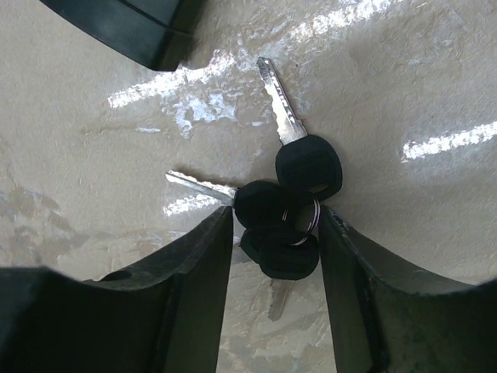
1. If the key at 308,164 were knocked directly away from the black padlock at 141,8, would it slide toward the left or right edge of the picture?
Right.
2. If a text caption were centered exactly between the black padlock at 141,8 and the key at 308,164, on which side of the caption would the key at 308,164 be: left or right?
Right.
